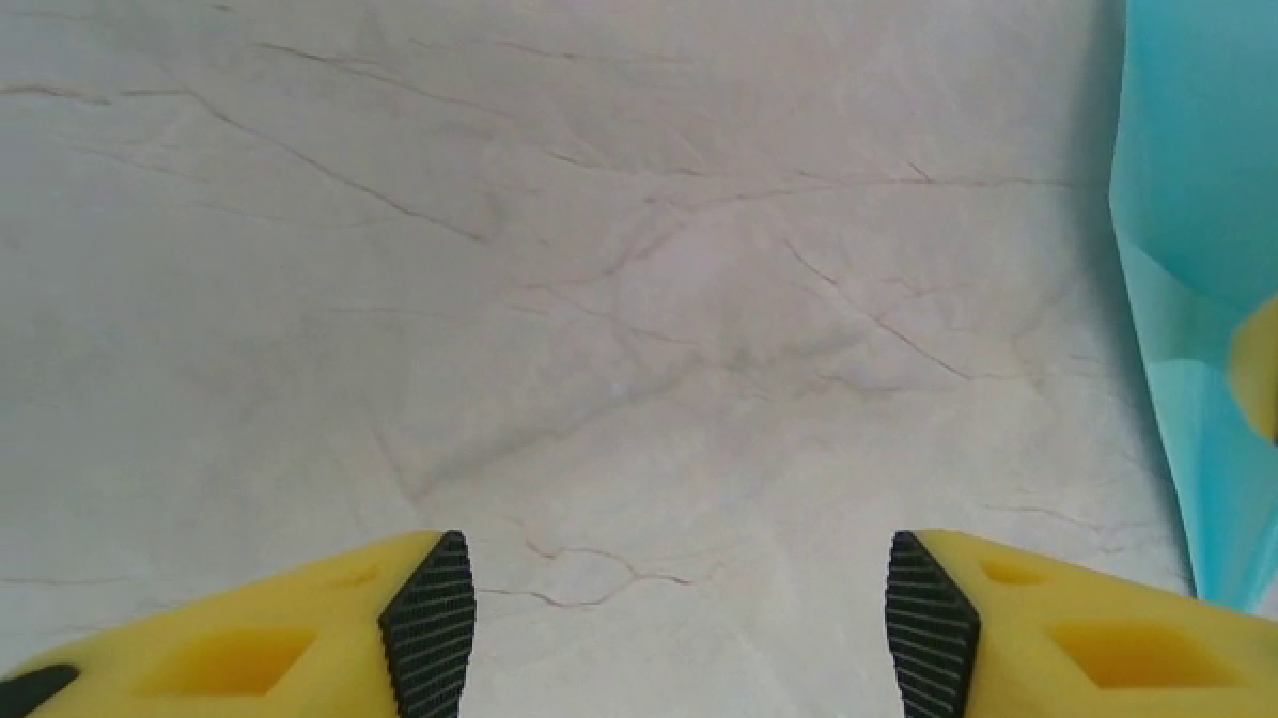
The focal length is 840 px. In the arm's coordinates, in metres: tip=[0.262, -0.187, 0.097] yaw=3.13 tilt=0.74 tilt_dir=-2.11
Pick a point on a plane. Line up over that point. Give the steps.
Plane: at (1240, 146)
Spot straight below the gripper: (507, 498)
Error right in the image ≈ 0.199 m
Error up in the image ≈ 0.086 m
Image right, in the arm's axes = (cos(yaw), sin(yaw)) = (cos(3.13), sin(3.13)) = (-1.000, 0.012)
Image up, in the arm's axes = (-sin(yaw), cos(yaw)) = (-0.012, -1.000)
Move = error right × image right + error up × image up = 0.199 × (-1.000, 0.012) + 0.086 × (-0.012, -1.000) = (-0.200, -0.084) m
New position = tip + move = (0.262, -0.187) + (-0.200, -0.084) = (0.062, -0.271) m
Distance to move = √((-0.200)² + (-0.084)²) = 0.217 m
Already lined up (within 0.02 m)? 0.217 ≥ 0.02, so no
